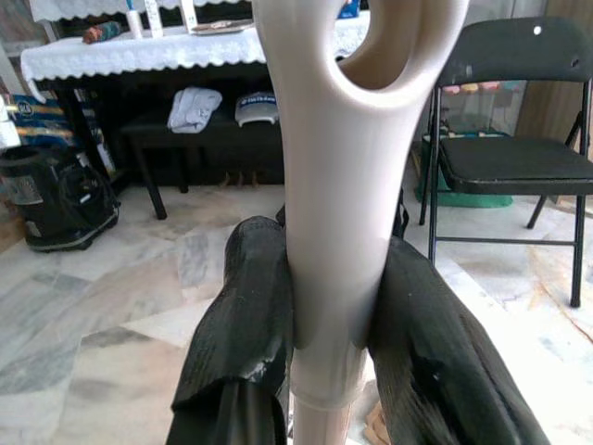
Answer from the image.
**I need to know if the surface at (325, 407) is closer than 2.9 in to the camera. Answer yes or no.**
No.

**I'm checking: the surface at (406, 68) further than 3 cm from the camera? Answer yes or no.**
Yes.

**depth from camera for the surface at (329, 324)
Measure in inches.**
3.1 in.

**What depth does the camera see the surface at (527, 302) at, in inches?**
42.2 in.

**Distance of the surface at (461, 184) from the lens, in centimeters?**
94.8 cm.

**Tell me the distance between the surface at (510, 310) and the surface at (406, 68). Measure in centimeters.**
118.3 cm.

